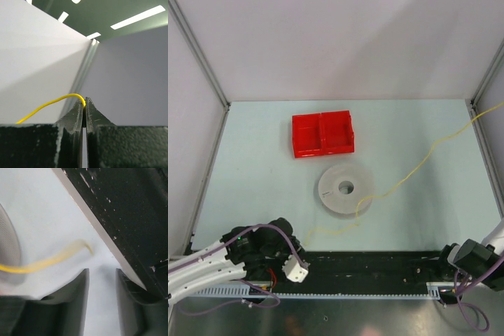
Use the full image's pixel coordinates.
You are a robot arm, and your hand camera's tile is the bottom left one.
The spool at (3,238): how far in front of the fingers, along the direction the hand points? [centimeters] 8.9 cm.
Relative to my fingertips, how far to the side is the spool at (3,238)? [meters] 0.171 m left.
